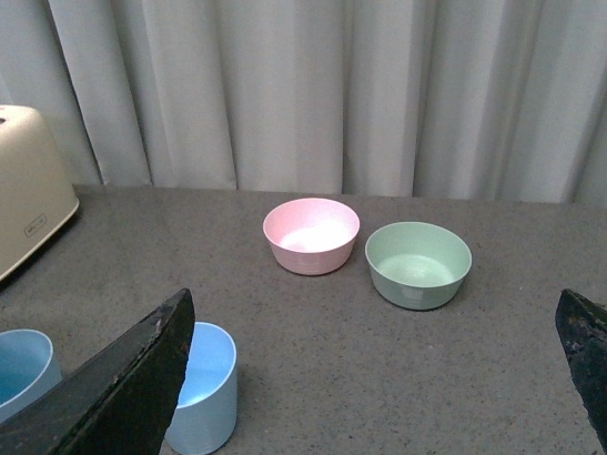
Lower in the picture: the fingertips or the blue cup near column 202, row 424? the blue cup near column 202, row 424
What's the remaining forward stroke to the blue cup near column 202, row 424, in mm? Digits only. 119
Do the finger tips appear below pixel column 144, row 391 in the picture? no
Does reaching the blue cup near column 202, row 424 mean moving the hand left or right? left
